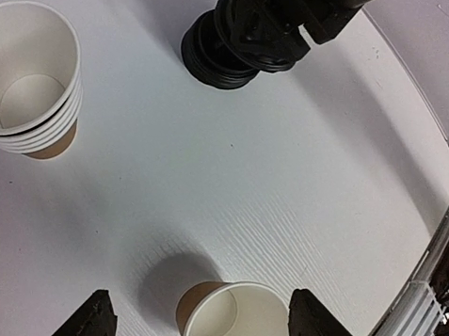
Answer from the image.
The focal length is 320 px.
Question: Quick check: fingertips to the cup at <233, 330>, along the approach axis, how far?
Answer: About 0.11 m.

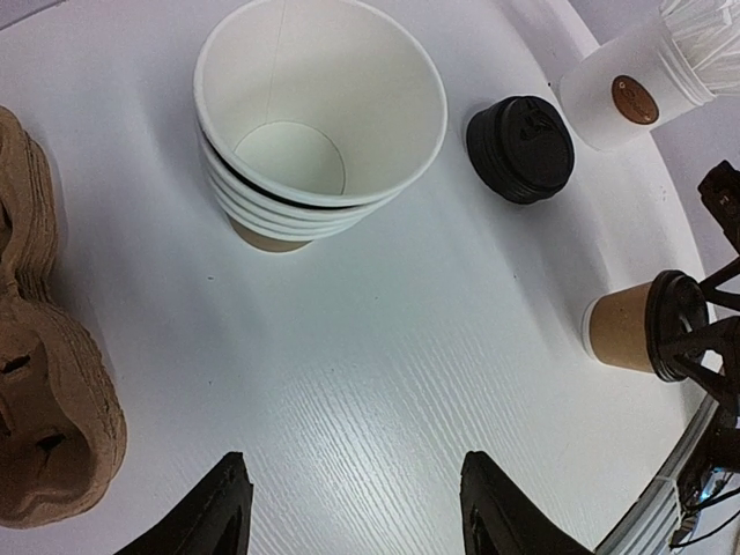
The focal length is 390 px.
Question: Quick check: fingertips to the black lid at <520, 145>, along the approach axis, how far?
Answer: About 0.23 m.

